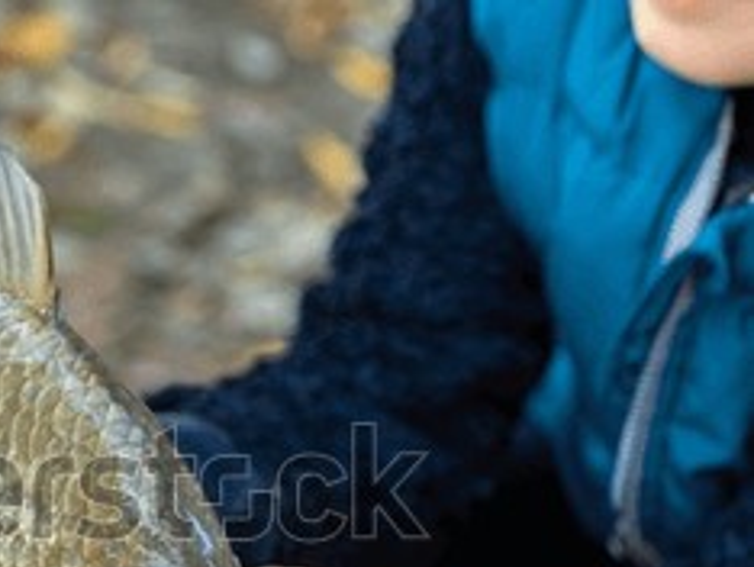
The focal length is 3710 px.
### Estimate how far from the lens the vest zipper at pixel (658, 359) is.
Approximately 1321 millimetres

